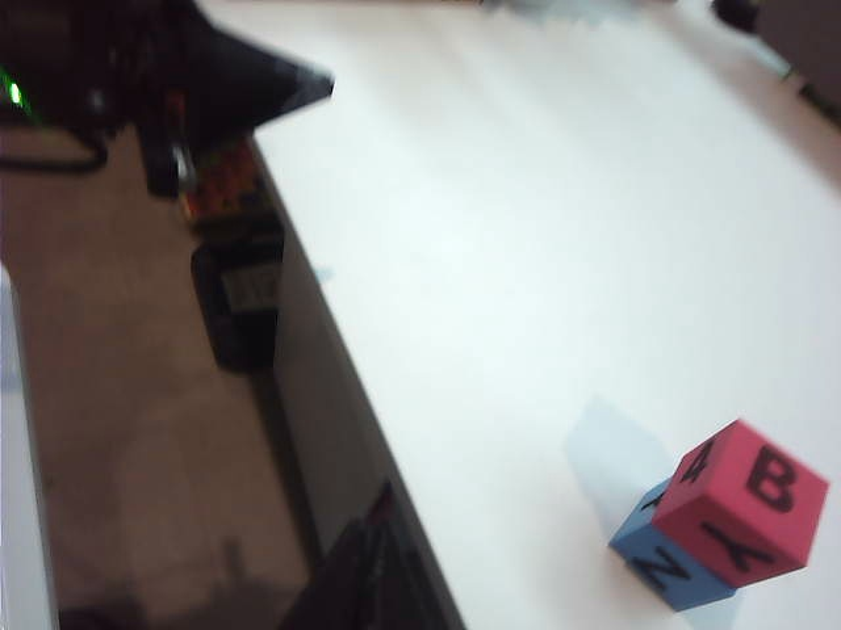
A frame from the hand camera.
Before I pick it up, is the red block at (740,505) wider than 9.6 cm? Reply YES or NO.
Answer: NO
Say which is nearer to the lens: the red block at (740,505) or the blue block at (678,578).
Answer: The red block
